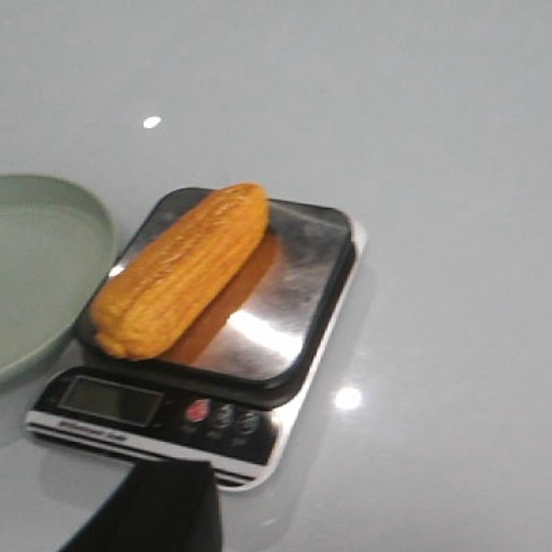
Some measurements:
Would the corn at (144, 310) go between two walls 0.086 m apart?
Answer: yes
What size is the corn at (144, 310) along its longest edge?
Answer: about 0.130 m
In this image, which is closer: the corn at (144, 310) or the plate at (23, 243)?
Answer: the corn
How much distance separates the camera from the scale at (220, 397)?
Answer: about 0.375 m
